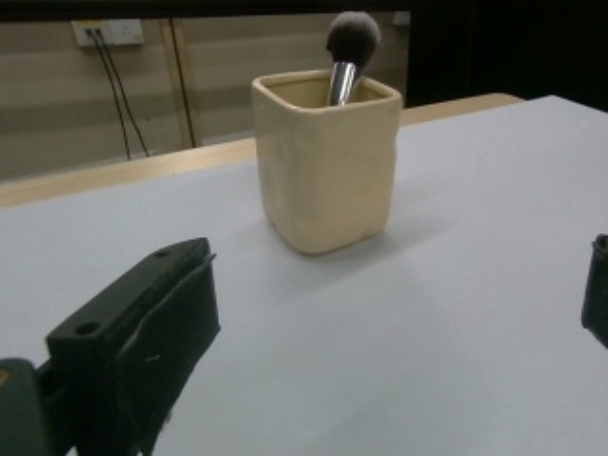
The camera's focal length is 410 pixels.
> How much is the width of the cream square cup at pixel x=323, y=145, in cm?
9.4
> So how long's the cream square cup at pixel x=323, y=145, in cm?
13.2
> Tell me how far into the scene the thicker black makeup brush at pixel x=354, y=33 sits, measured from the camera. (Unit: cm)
28.1
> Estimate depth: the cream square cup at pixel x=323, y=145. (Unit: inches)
9.6
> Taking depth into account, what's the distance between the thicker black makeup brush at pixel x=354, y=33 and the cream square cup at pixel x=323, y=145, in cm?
9.4
